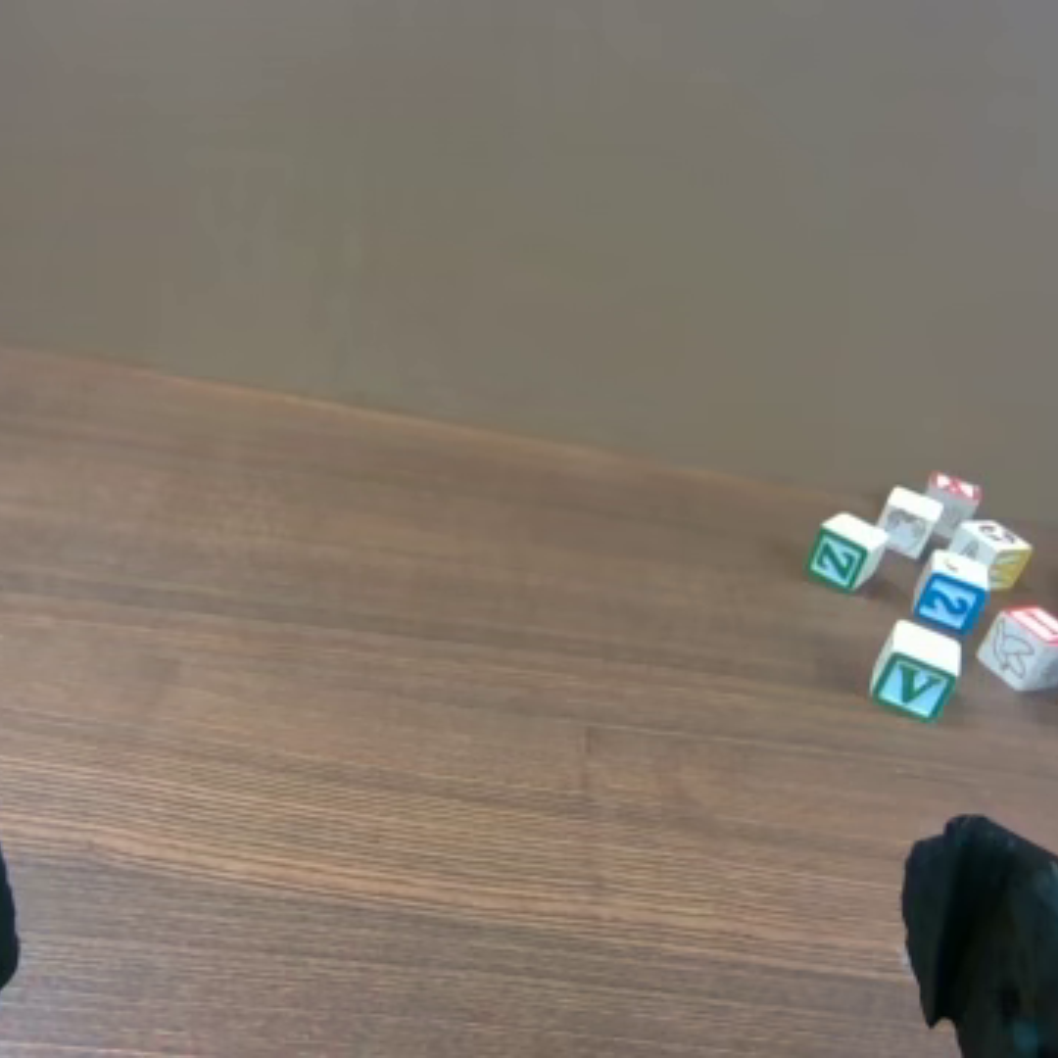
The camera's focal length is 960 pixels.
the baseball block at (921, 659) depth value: 17 inches.
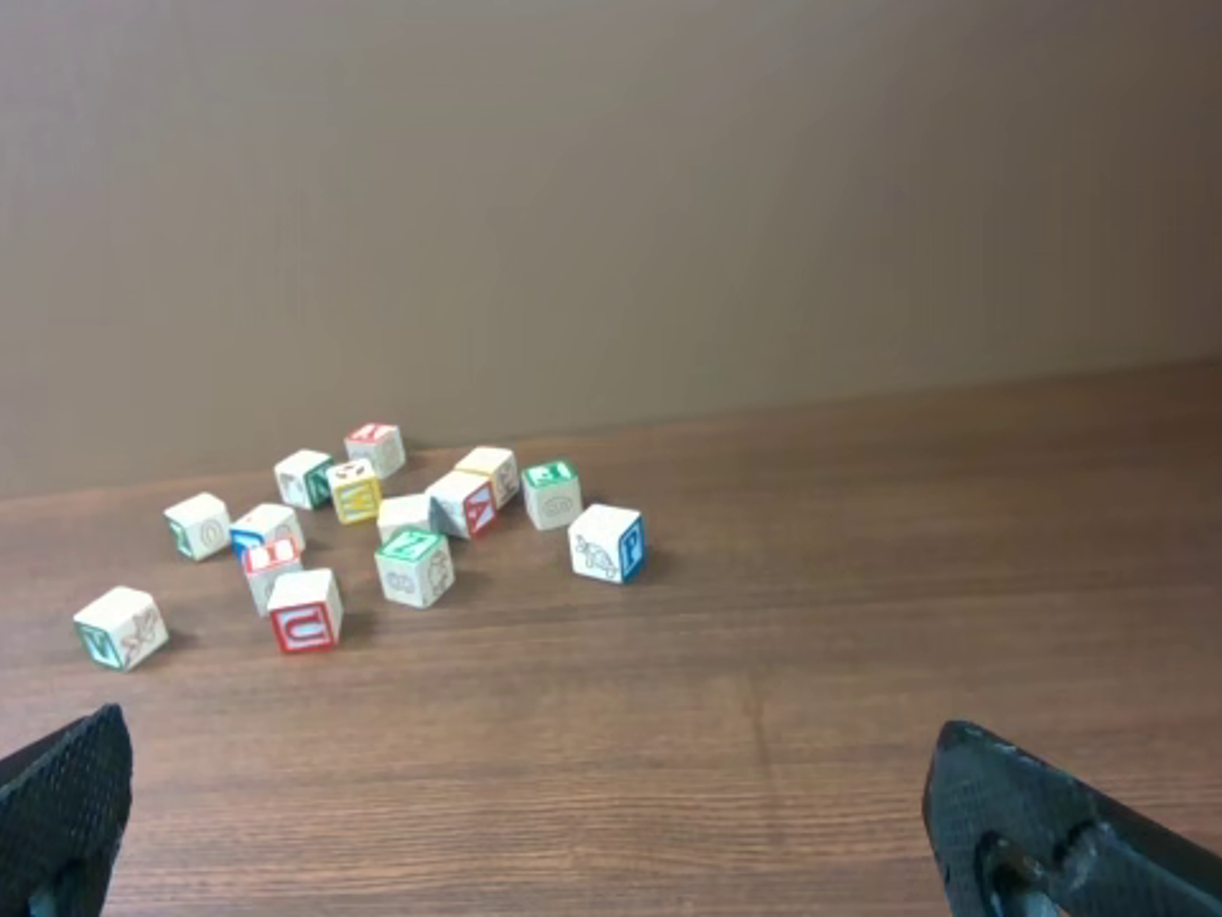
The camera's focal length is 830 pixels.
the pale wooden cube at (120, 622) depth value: 17 inches.
